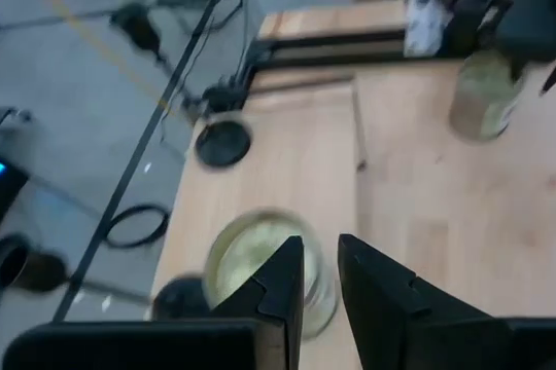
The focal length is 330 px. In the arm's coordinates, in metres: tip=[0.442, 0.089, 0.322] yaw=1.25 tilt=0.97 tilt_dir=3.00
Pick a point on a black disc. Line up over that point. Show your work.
Black disc: at (222, 145)
Going straight down, the gripper lands at: (369, 362)
Gap right in the image ≈ -0.123 m
Gap up in the image ≈ 0.202 m
Image right, in the arm's axes = (cos(yaw), sin(yaw)) = (cos(1.25), sin(1.25)) = (0.315, 0.949)
Image up, in the arm's axes = (-sin(yaw), cos(yaw)) = (-0.949, 0.315)
Move = gap right * image right + gap up * image up = -0.123 * (0.315, 0.949) + 0.202 * (-0.949, 0.315) = (-0.230, -0.053) m
Goal = tip + move = (0.442, 0.089) + (-0.230, -0.053) = (0.212, 0.036) m
Length of the move = sqrt((-0.230)^2 + (-0.053)^2) = 0.236 m
Lined up before moving (within 0.02 m)? 0.236 >= 0.02, so no
